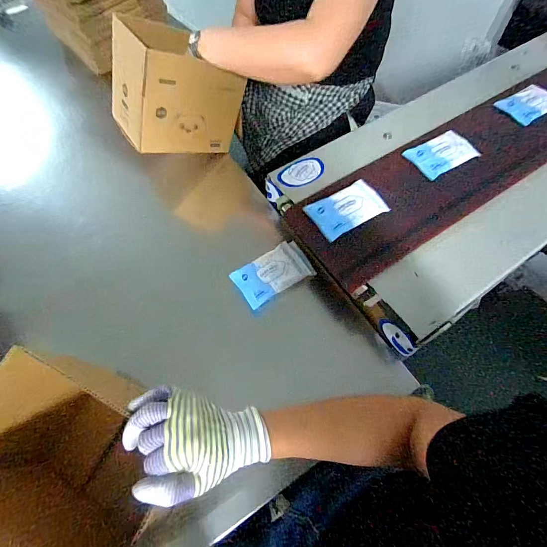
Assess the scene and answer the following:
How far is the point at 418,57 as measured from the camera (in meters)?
1.577

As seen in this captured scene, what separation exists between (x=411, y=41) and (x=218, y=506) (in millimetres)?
1986

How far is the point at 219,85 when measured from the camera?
2.245 ft

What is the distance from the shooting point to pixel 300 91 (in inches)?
36.28

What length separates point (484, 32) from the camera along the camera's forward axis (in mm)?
1343

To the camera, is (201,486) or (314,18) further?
(314,18)

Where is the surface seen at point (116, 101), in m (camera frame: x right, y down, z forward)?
(-0.353, -0.385, 0.709)

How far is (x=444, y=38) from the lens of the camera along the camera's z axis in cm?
145.7

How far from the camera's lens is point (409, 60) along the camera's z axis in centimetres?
161.4

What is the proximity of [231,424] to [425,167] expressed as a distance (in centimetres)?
62.1

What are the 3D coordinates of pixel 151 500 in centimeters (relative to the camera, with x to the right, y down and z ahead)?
(-11.0, 20.5, 28.6)

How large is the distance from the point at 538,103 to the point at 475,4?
0.857m

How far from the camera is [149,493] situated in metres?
0.287

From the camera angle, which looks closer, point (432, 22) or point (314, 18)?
point (314, 18)

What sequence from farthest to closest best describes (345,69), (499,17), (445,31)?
1. (445,31)
2. (499,17)
3. (345,69)

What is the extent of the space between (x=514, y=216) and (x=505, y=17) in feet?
4.107

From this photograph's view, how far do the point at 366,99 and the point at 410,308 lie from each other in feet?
2.498

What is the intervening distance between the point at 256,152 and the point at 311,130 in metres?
0.169

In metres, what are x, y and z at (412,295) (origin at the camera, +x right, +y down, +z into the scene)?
(0.246, 0.039, 0.559)

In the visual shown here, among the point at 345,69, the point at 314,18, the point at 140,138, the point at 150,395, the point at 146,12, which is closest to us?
the point at 150,395

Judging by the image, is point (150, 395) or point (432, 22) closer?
point (150, 395)

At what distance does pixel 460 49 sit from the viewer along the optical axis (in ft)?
4.697

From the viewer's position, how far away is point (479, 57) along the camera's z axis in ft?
4.615
